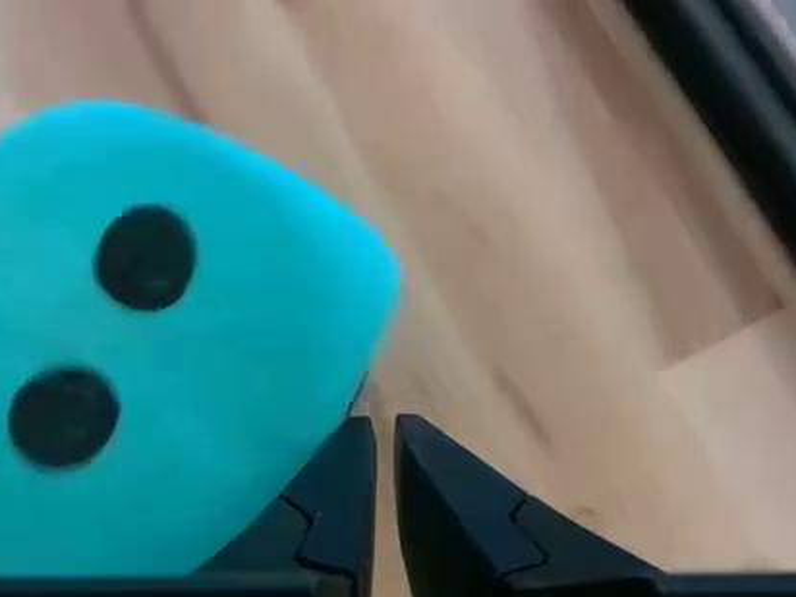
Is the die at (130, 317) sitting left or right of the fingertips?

left

